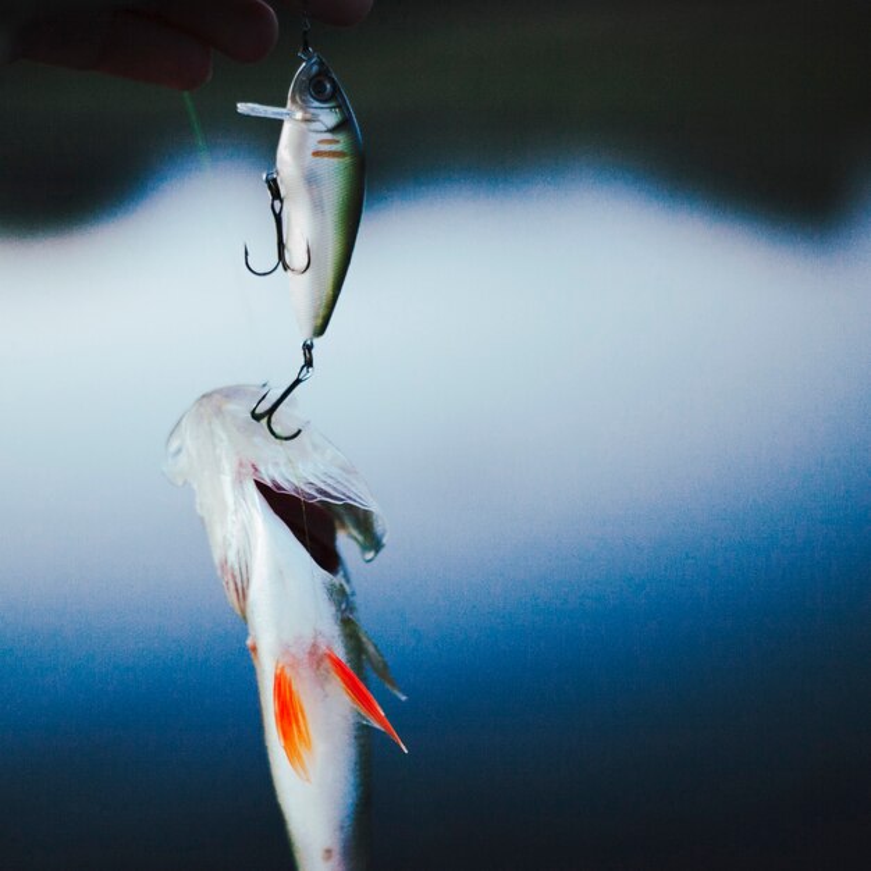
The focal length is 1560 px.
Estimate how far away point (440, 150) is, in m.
0.428
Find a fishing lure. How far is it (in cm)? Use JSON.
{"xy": [315, 189], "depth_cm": 28.7}
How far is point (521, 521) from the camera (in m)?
0.426
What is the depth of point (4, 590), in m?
0.428
